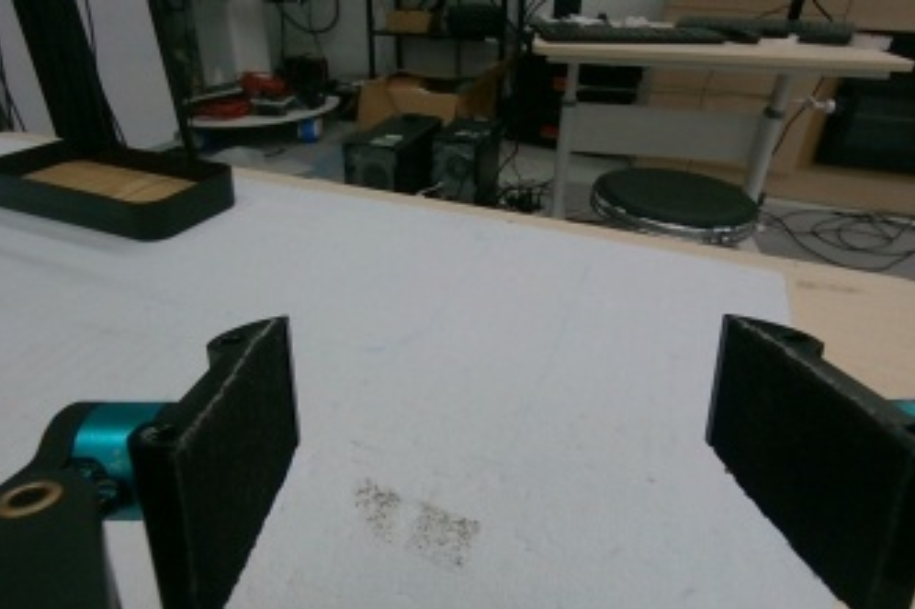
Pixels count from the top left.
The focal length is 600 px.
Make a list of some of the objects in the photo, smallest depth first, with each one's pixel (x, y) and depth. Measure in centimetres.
- round black stool: [684, 205]; 113.3 cm
- black keyboard: [549, 31]; 143.9 cm
- black computer tower: [392, 155]; 166.9 cm
- black computer tower: [464, 152]; 181.7 cm
- white desk: [621, 130]; 185.7 cm
- cardboard box: [381, 97]; 271.3 cm
- white desk: [243, 122]; 278.6 cm

